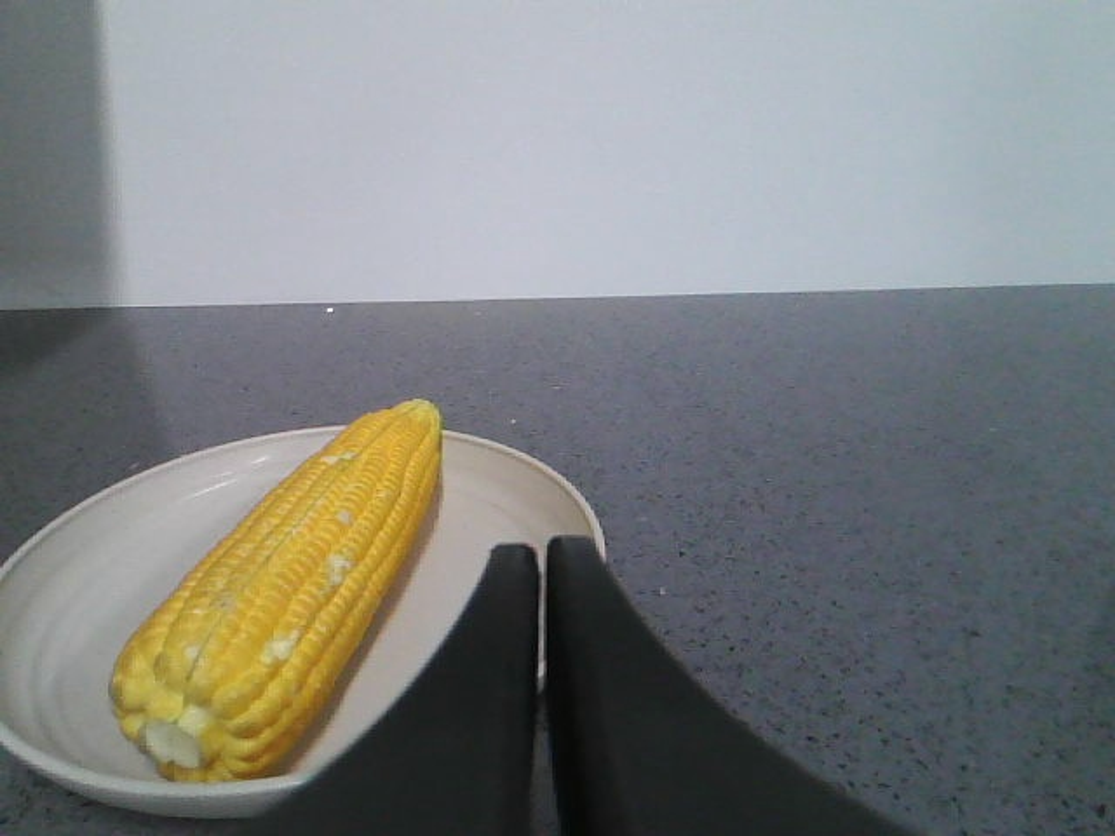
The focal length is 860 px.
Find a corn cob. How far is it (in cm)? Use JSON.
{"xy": [222, 680], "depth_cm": 21.5}
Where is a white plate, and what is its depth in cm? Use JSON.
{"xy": [87, 579], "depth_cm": 27.8}
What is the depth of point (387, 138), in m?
0.601
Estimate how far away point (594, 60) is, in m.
0.585
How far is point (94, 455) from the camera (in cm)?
40.4
